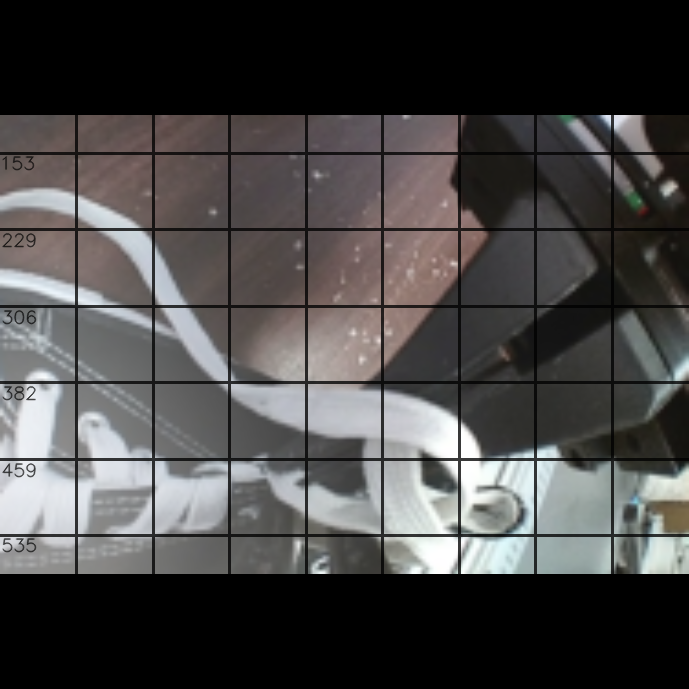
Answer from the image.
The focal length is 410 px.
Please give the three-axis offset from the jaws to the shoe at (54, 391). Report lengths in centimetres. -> 6.3 cm left, 3.0 cm up, 0.4 cm forward
